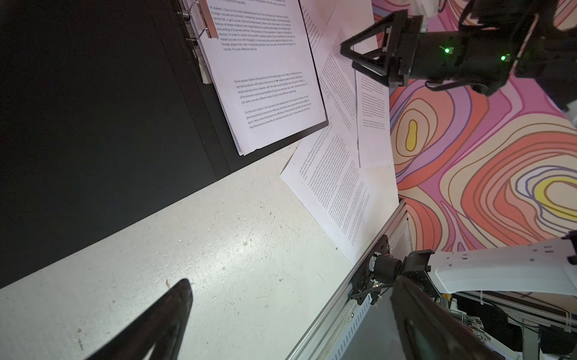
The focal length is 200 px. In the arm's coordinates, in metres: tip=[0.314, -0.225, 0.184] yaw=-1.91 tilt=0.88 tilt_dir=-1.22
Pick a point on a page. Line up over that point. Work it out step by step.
Page: pixel (259, 59)
Going straight down, the gripper lands at: (178, 233)
Gap right in the picture ≈ 0.100 m
Gap up in the picture ≈ 0.223 m
Picture right, in the arm's axes = (cos(yaw), sin(yaw)) = (cos(-1.91), sin(-1.91)) = (-0.333, -0.943)
Picture up, in the arm's axes = (-sin(yaw), cos(yaw)) = (0.943, -0.333)
Move = gap right · picture right + gap up · picture up = 0.100 · (-0.333, -0.943) + 0.223 · (0.943, -0.333) = (0.177, -0.169) m
Target = tip + move = (0.314, -0.225) + (0.177, -0.169) = (0.491, -0.394) m
Distance to move = √(0.177² + (-0.169)²) = 0.245 m
Lined up before the move (within 0.02 m)? 0.245 ≥ 0.02, so no
